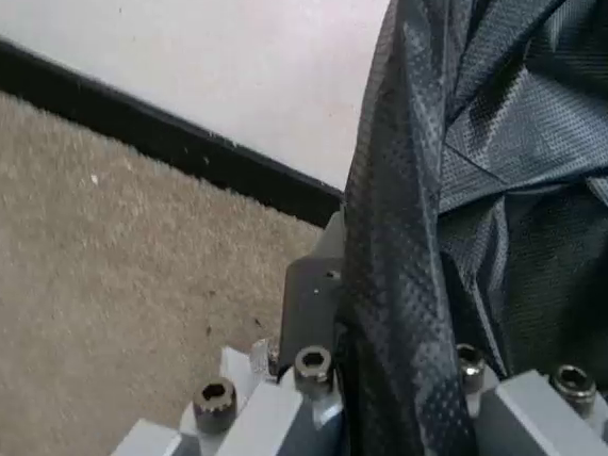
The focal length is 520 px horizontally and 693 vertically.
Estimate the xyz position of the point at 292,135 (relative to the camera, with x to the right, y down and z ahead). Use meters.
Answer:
(-0.013, -0.078, 0.586)

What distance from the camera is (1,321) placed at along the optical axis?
18.45 inches

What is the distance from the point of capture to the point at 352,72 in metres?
0.531

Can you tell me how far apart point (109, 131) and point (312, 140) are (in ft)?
0.755

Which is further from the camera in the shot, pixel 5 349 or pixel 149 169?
pixel 149 169

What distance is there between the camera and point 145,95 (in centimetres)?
56.5

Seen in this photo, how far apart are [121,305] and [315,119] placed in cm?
24.7

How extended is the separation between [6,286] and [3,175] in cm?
9.6

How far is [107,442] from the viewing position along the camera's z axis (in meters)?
0.460

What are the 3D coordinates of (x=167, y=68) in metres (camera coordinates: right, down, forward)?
(-0.142, -0.125, 0.543)

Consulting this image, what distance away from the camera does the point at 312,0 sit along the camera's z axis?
0.486m

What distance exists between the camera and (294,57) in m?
0.526

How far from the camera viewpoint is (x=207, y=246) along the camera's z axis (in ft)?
1.930

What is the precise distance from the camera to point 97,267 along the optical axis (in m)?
0.526

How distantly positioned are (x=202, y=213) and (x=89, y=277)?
13.6cm

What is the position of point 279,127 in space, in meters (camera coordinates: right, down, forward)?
(-0.027, -0.085, 0.581)

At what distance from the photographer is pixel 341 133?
579 millimetres

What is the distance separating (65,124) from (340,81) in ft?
1.011

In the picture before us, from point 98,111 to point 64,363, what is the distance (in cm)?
21.3
